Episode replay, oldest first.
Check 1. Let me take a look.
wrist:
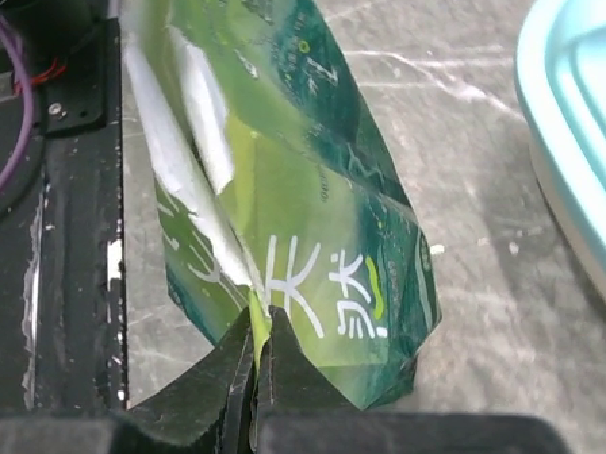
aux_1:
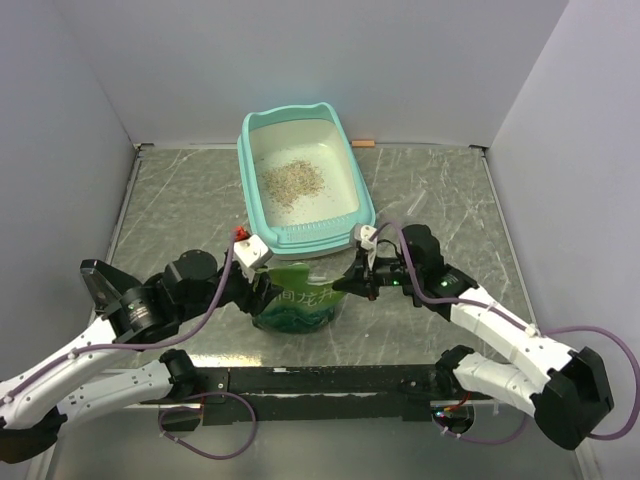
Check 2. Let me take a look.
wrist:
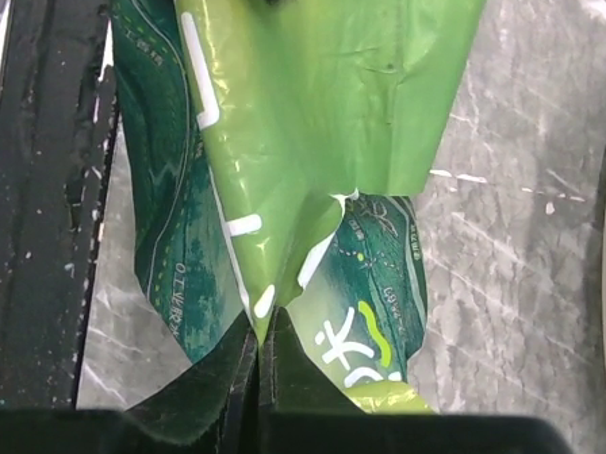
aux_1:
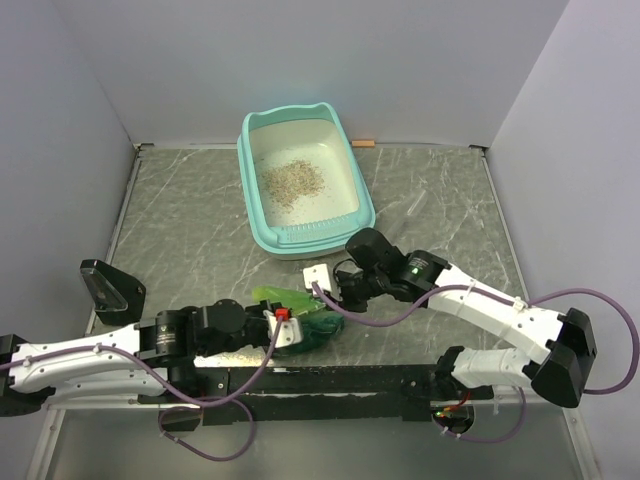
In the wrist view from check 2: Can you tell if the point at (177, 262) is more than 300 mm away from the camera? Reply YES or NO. NO
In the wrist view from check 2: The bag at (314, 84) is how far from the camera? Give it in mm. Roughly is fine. Its depth is about 139 mm.
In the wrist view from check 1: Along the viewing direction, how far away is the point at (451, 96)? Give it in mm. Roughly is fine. Close to 388 mm.
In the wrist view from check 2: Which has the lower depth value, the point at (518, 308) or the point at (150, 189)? Pretty sure it's the point at (150, 189).
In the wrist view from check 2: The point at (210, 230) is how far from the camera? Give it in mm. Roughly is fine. Its depth is about 161 mm.
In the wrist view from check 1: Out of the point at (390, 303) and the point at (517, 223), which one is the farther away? The point at (517, 223) is farther.
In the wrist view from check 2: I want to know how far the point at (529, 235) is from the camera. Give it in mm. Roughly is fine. Roughly 321 mm from the viewpoint.
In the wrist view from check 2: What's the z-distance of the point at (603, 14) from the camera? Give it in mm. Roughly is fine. It's roughly 326 mm from the lens.
